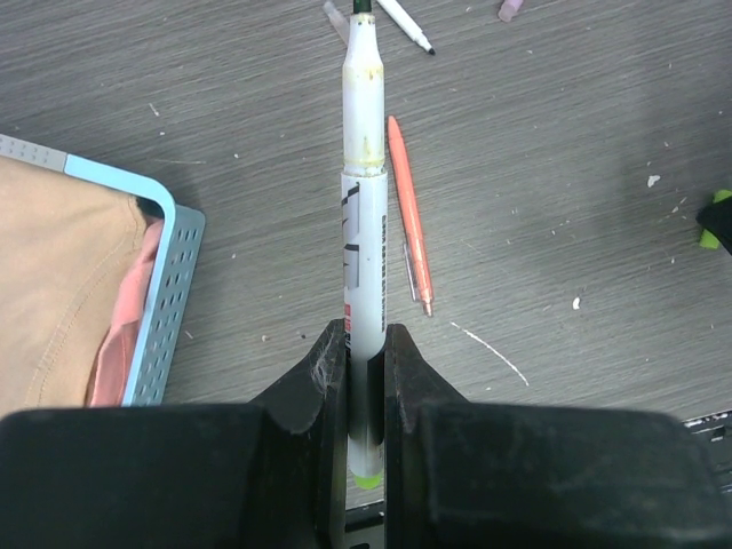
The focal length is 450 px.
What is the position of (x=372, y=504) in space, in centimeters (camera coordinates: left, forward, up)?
(-0.5, 35.4, -18.2)

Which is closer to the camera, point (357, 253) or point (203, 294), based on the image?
point (357, 253)

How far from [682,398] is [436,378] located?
0.350 metres

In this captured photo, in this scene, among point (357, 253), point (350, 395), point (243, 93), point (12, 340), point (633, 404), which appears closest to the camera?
point (357, 253)

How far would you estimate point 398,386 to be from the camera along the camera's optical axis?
0.091 metres

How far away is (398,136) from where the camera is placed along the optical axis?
12.48 inches

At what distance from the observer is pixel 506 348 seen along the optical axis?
341 mm

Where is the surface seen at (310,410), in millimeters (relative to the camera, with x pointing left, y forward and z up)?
(10, 77, -23)

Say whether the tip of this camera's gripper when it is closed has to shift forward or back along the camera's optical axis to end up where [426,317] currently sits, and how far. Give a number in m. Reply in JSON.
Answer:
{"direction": "forward", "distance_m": 0.189}

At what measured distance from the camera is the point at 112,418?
35mm

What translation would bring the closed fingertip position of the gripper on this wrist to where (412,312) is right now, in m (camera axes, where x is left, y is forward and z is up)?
(-0.037, 0.188, -0.010)

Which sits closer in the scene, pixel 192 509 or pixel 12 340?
pixel 192 509

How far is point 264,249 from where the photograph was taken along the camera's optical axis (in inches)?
13.07

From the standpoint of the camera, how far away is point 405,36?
0.317m

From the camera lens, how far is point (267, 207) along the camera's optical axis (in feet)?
1.079

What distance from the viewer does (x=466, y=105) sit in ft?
1.059

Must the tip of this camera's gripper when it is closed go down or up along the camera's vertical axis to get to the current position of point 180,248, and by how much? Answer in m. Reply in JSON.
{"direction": "up", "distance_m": 0.034}

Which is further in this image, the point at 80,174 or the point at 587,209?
the point at 587,209

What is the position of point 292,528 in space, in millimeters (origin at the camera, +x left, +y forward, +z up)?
(10, 61, -35)

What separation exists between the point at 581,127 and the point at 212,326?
0.311 metres

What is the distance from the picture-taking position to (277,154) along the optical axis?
0.325m

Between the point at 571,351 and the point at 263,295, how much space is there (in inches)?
9.37

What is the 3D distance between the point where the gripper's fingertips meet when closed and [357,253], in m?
0.055

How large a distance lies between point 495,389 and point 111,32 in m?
0.385

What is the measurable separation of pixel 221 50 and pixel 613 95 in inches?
11.23

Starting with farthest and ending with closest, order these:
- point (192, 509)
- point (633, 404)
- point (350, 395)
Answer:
point (633, 404) > point (350, 395) > point (192, 509)

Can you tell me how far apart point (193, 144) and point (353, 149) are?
274 mm
